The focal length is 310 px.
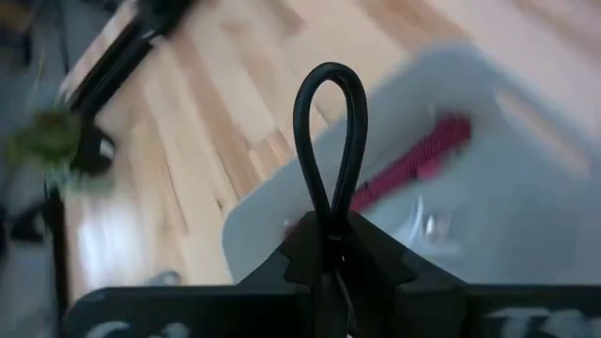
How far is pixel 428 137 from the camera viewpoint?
0.744 ft

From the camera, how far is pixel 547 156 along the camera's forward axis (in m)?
0.194

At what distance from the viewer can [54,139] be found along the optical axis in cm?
38.4

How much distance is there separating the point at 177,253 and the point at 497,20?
1.232 feet

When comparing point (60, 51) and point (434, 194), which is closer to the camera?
point (434, 194)

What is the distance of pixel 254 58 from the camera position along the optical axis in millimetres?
357

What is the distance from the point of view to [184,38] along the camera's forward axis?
1.448 ft

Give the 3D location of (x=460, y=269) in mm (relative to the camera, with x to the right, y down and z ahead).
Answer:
(105, 66, 202)

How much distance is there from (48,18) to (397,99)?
4.306m

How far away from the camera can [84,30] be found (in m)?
2.659

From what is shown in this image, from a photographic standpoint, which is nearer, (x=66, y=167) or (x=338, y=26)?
(x=338, y=26)

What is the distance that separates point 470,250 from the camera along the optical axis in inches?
7.95

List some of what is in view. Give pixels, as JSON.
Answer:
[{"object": "floppy black cable", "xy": [330, 141]}]

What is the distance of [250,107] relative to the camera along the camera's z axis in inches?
13.41

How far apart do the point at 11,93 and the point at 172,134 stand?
396.1 cm

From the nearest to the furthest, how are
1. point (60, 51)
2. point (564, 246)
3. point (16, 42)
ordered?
point (564, 246) → point (60, 51) → point (16, 42)

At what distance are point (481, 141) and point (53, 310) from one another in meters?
0.553

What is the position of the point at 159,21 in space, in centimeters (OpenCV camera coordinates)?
(-21.5, -22.5, 45.0)
